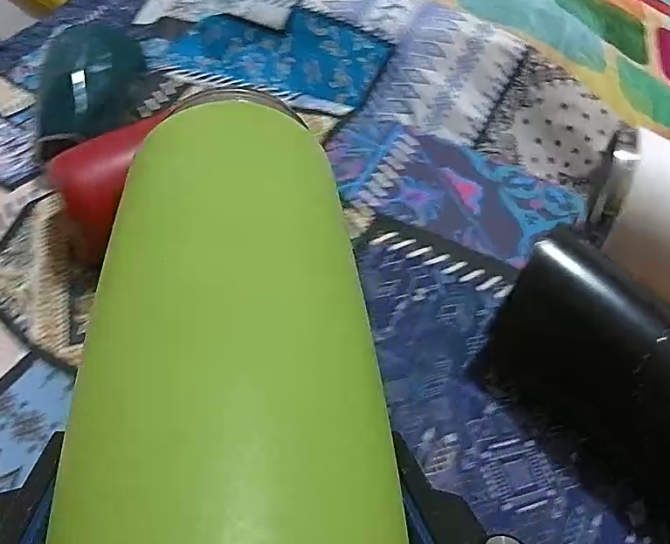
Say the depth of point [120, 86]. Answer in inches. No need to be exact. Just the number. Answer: 12
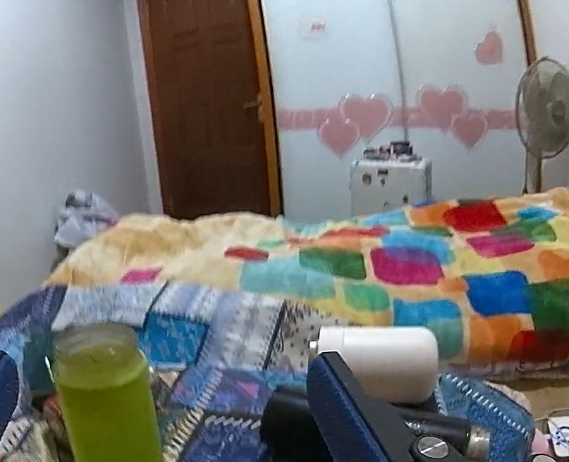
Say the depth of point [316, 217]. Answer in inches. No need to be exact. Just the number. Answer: 94
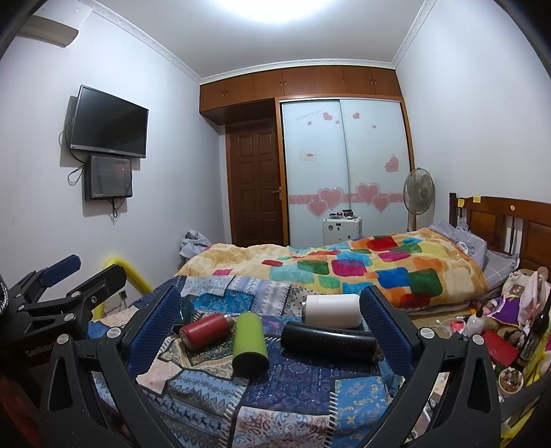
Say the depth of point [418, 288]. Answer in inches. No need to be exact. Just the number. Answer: 27
